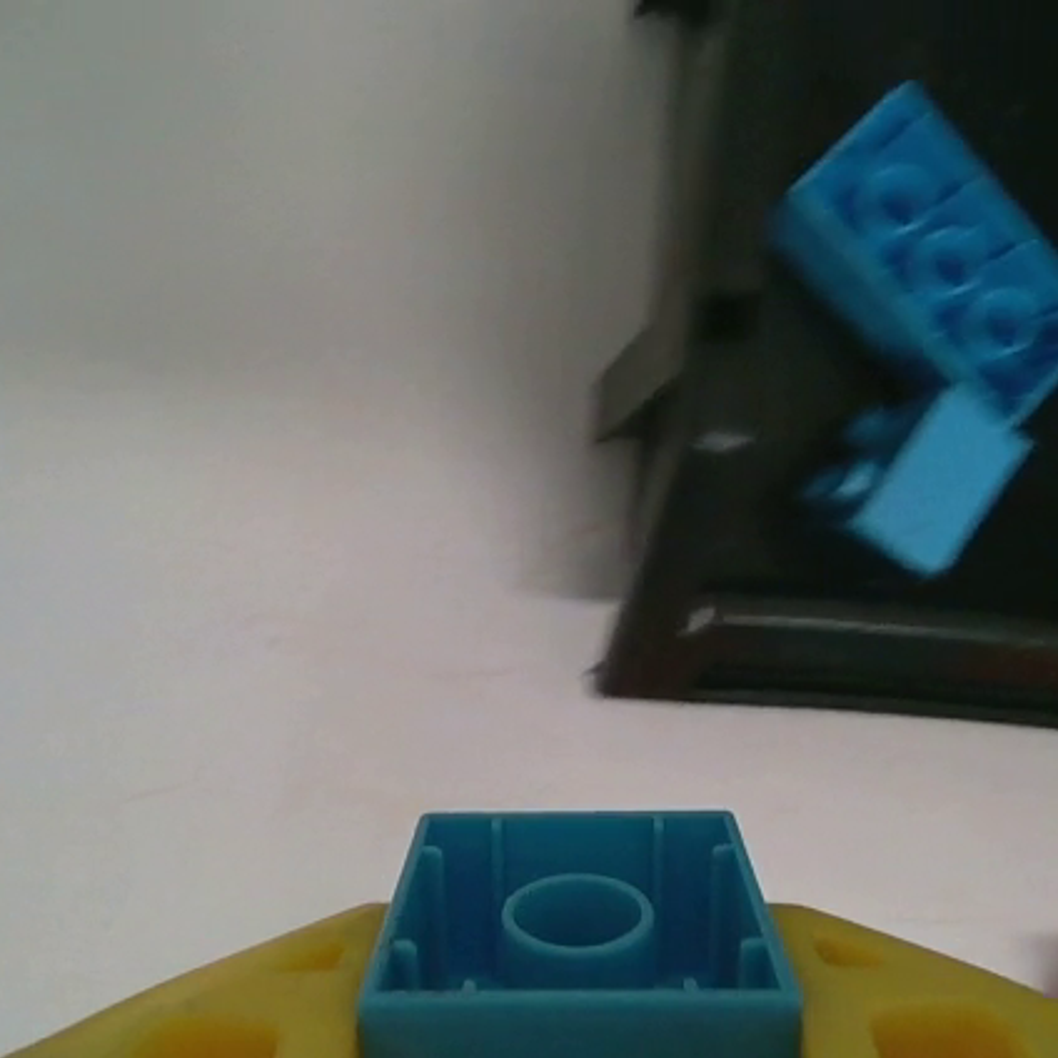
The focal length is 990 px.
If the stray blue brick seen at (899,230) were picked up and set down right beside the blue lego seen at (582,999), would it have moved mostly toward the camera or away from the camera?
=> Toward the camera
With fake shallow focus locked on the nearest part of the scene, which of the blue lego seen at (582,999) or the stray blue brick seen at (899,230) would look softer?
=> The stray blue brick
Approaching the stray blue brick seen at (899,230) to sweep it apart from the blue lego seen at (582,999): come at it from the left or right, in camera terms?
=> Left
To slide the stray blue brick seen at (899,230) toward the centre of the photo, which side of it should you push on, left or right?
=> Right
